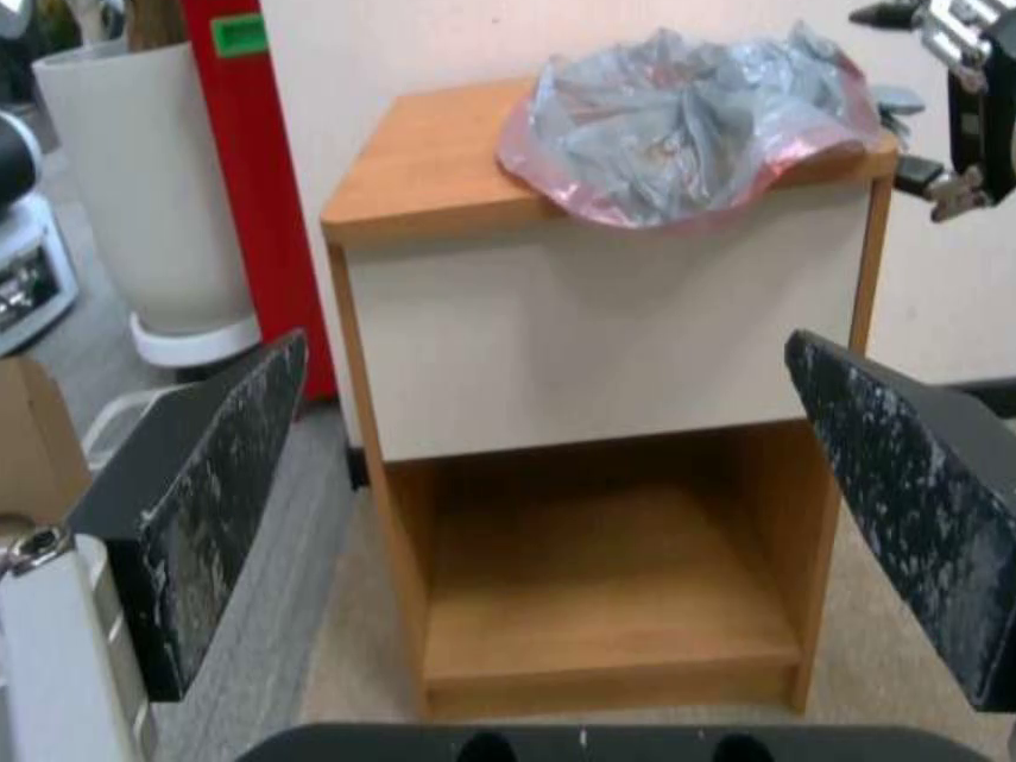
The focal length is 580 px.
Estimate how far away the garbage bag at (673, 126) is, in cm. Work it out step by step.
Physical span ≈ 25.9 cm
Edge pixels: (508, 170), (863, 76)
Span in pixels = √((863 − 508)² + (170 − 76)²) = 367 px
Distance from the camera = focal length × physical span / span in pixels = 580 × 25.9 / 367 = 40.9 cm
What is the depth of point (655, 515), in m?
0.687
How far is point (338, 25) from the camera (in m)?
0.676
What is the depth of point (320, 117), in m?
0.716
